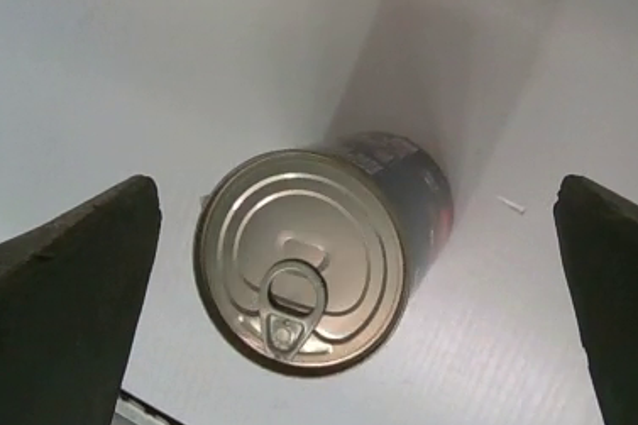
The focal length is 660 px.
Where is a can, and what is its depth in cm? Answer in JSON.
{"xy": [319, 237], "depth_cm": 21.2}
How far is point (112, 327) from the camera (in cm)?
12.1
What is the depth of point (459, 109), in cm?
30.5
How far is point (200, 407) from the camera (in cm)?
34.5
